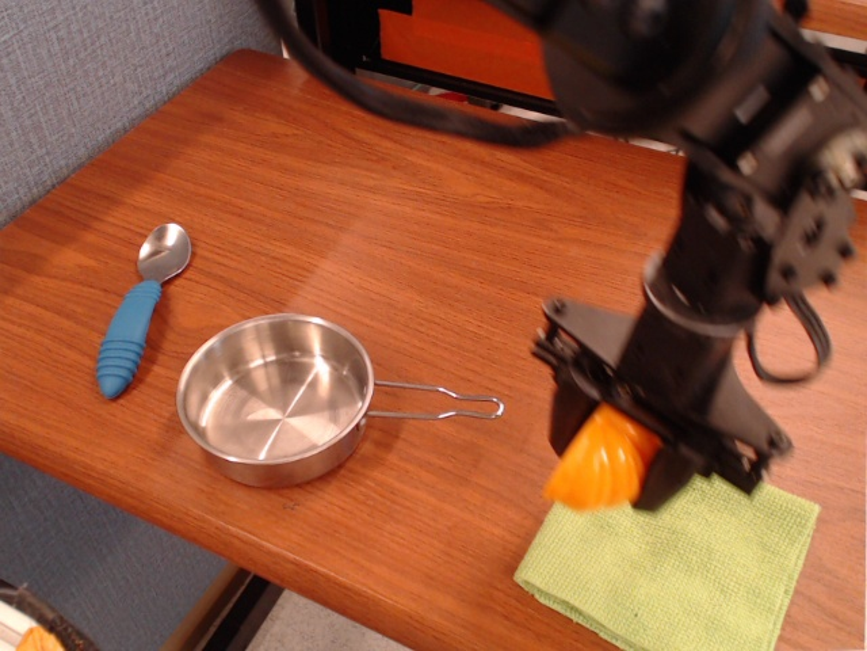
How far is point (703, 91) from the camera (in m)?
0.159
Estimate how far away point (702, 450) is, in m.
0.303
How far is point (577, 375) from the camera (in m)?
0.321
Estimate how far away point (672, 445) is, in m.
0.311
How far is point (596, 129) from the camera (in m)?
0.175
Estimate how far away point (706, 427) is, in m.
0.306
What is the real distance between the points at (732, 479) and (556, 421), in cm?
7.2
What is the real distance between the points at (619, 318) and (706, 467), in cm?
6.5
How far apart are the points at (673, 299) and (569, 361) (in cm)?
6.5
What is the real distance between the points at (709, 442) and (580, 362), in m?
0.056
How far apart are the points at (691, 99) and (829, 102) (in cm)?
5.6
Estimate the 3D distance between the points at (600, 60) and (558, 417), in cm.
21.0
